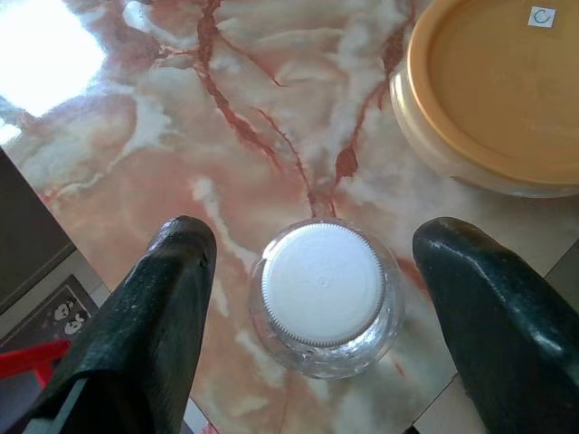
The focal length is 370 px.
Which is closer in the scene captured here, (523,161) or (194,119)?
(523,161)

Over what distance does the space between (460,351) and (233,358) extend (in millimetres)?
144

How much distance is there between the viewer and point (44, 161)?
255mm

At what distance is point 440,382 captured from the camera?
0.601 feet

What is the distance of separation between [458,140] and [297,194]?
0.308ft

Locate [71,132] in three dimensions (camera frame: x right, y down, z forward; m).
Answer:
(-0.156, -0.059, 0.260)

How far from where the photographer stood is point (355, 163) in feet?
0.744

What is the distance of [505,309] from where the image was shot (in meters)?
0.063

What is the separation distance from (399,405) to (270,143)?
0.165 meters

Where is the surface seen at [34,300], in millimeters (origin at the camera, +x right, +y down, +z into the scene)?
(-714, 236, 1020)

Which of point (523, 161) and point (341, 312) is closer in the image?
point (341, 312)

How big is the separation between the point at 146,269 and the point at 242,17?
25.9 cm

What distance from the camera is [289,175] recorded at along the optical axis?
0.751ft

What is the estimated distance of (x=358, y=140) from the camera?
0.762 feet

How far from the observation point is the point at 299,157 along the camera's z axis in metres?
0.232

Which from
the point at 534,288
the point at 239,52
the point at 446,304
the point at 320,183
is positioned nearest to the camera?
the point at 534,288

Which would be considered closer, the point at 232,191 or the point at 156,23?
the point at 232,191

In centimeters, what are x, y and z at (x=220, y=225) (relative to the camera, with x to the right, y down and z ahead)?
(-4.3, 0.6, 22.4)

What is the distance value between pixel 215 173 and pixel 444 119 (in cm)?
13.6

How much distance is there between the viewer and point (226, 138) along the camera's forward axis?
9.57 inches

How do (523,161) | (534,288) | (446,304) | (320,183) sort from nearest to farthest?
(534,288)
(446,304)
(523,161)
(320,183)

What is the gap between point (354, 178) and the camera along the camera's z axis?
0.733ft

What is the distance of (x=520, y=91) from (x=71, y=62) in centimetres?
30.4
